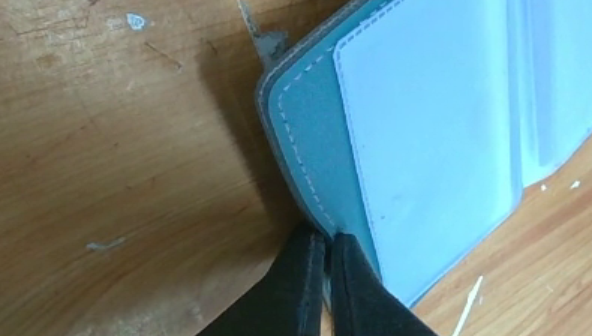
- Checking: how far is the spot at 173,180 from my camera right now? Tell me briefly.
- The depth is 12.2 cm.
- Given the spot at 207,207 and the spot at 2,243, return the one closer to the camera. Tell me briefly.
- The spot at 2,243 is closer.
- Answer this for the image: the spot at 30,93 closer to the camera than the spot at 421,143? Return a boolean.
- True
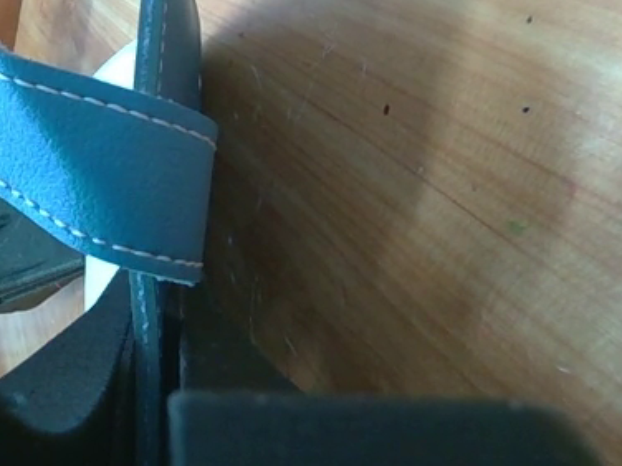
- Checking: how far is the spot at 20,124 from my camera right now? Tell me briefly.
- The depth is 8.6 cm.
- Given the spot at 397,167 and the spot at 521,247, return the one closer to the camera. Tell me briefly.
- The spot at 521,247 is closer.
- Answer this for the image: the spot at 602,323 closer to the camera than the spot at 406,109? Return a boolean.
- True
